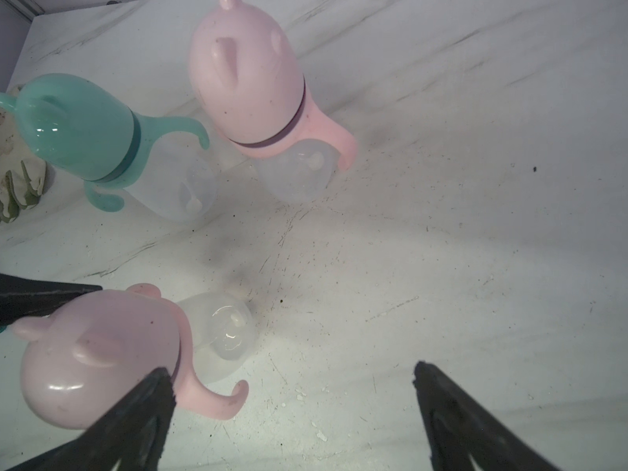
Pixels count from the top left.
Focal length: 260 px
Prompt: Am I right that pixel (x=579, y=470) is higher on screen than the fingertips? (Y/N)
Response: N

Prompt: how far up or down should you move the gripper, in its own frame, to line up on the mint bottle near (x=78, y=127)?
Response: up by 66 mm

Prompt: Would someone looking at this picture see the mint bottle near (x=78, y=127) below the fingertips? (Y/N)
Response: N

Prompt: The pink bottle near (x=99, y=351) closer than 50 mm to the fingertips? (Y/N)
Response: N

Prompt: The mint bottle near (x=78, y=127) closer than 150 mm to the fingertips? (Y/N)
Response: N

